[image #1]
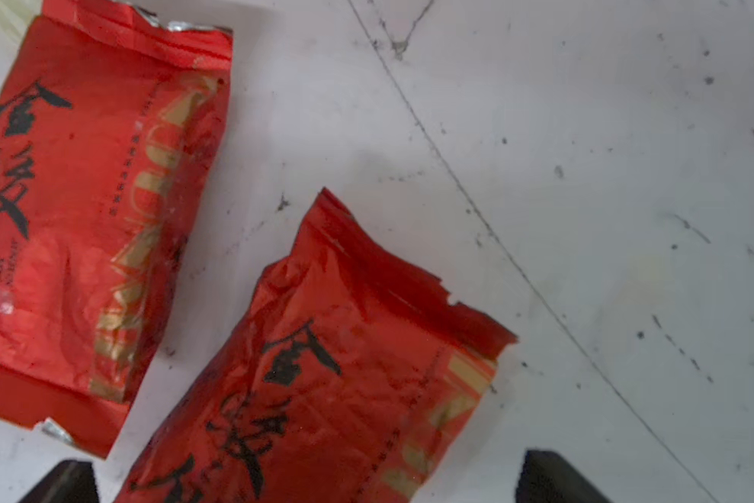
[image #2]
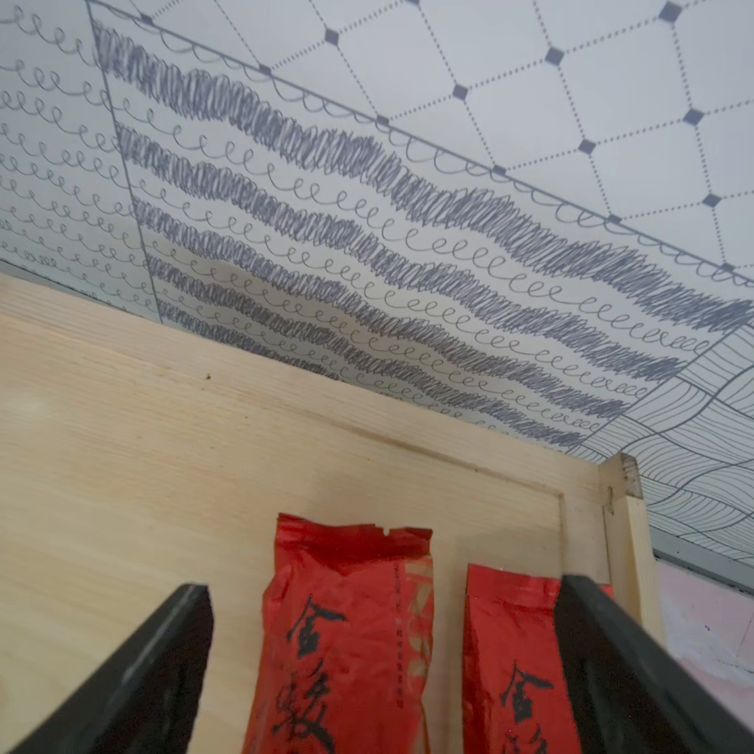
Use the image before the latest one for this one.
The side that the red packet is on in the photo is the left.
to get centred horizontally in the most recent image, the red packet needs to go left.
